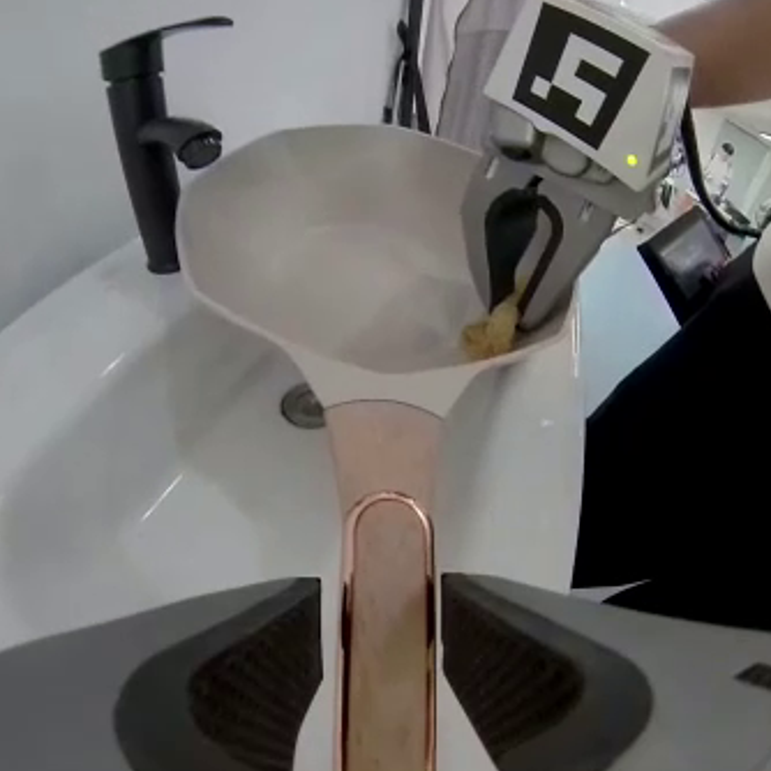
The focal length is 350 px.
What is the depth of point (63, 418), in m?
0.168
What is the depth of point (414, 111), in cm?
57.2
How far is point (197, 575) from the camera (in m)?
0.223
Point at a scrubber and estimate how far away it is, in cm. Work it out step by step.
Position in the image: (495, 328)
Edge pixels: (467, 354), (517, 317)
Apparent size = √((517 - 467)² + (354 - 317)²) = 62 px
Physical size ≈ 4.3 cm
Distance = focal length · physical size / apparent size = 350 · 4.3 / 62 = 24.3 cm
